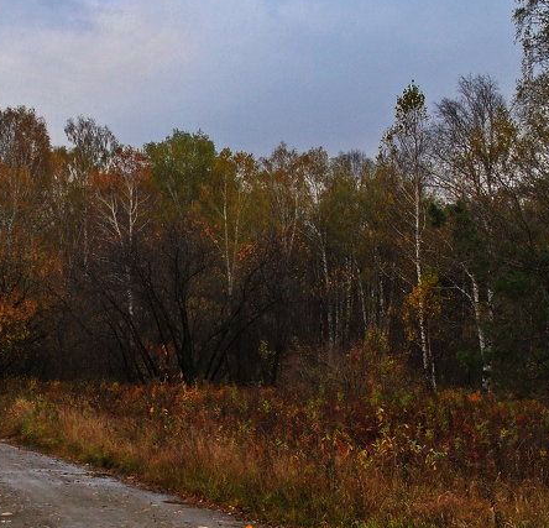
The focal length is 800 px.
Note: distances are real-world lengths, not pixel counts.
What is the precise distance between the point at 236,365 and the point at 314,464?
21.0 metres

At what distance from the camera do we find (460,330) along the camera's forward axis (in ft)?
116

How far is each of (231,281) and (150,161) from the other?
12.3 metres

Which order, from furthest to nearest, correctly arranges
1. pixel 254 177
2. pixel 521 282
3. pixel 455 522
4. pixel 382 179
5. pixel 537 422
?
pixel 254 177
pixel 382 179
pixel 521 282
pixel 537 422
pixel 455 522

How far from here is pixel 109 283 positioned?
968 inches

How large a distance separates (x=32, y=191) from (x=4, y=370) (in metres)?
7.53

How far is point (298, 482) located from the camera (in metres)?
9.97

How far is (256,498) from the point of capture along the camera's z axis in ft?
33.7

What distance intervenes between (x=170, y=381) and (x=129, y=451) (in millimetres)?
9050

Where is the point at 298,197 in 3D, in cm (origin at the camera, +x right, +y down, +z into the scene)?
(134, -382, 4541)

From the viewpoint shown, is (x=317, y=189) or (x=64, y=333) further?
(x=317, y=189)

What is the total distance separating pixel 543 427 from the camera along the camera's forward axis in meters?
12.7

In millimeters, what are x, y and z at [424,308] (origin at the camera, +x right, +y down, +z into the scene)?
(5249, 1528, 28933)

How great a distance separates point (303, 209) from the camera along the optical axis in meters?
44.9

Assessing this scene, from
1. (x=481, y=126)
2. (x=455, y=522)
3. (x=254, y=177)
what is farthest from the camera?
(x=254, y=177)

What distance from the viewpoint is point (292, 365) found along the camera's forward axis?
28191 mm

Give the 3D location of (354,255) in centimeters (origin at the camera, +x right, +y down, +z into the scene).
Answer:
(417, -50, 4286)

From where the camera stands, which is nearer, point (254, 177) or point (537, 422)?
point (537, 422)

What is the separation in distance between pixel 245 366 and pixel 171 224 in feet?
28.9

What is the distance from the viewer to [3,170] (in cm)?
3165

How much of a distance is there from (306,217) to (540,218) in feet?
89.7

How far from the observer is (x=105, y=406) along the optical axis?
1978 cm

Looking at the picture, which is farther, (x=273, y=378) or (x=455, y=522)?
(x=273, y=378)
